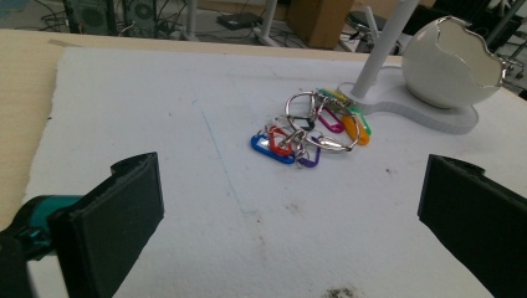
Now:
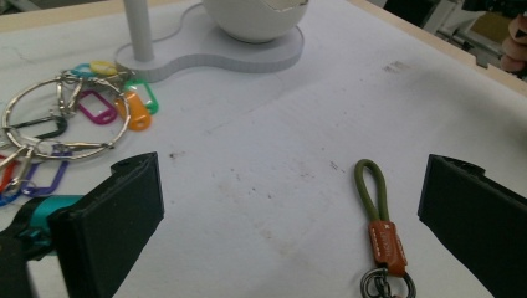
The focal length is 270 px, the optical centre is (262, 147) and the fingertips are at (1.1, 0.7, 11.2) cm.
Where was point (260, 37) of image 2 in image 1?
[444, 103]
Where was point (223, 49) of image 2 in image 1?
[412, 104]
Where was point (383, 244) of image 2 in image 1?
out of view
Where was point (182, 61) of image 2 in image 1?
[383, 105]
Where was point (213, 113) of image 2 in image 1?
[411, 150]
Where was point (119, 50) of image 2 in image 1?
[340, 85]
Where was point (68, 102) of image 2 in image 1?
[318, 111]
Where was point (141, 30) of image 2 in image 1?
[370, 75]
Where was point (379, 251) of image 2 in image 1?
out of view
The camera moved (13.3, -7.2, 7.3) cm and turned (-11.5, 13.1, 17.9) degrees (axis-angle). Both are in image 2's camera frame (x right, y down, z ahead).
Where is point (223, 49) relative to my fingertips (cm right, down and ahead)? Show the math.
Match in image 1: (412, 104)
Lens distortion: small
Without the rotation = (412, 104) rotated by (11.5, -13.1, -17.9) degrees = (319, 18)
Shift in x = 319 − 223 = 96 px
Pixels from centre = 319 − 262 = 57 px
Depth = (focal length × move right − pixels from centre × move ahead) ÷ shift = (270 × 13.3 − 57 × 7.3) ÷ 96 = (3591 − 416.1) ÷ 96 = 3174.9 ÷ 96 = 33.1 cm
Right of the camera ≈ -4.8 cm
Down from the camera ≈ -12.2 cm
From the fingertips = (right, down, depth) − fingertips = (-4.8, -12.2, 33.1) − (1.1, 0.7, 11.2) = (-5.9, -12.9, 21.9) cm
Is that point where the fingertips would close? no
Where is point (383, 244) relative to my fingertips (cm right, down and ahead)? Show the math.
Match in image 1: out of view, so can't triangulate
Estimated depth ≈ 19.5 cm
Right of the camera = (x − centre x) × depth ÷ focal length = (383 − 262) × 19.5 ÷ 270 = 8.7 cm
Down from the camera = (y − centre y) × depth ÷ focal length = (244 − 147) × 19.5 ÷ 270 = 7.0 cm
From the fingertips = (right, down, depth) − fingertips = (8.7, 7.0, 19.5) − (1.1, 0.7, 11.2) = (7.6, 6.3, 8.3) cm
Is that point where the fingertips would close? no
